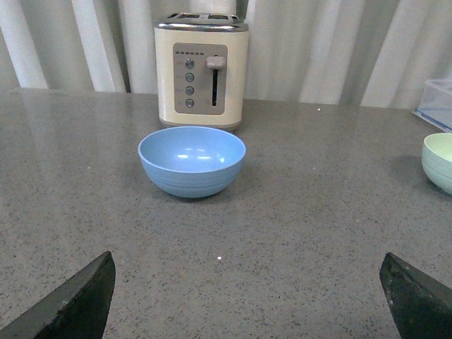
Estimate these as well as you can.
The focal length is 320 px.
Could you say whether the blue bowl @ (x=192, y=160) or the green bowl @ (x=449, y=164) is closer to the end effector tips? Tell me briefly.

It's the blue bowl.

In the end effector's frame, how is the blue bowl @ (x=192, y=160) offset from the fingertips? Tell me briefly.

You'd move 4.1 cm left, 11.6 cm down and 34.9 cm forward.

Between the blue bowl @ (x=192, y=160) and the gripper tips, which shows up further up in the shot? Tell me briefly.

The blue bowl @ (x=192, y=160) is further up in the shot.

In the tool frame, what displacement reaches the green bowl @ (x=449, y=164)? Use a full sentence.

The gripper should go 29.3 cm right, 9.8 cm down and 29.5 cm forward.

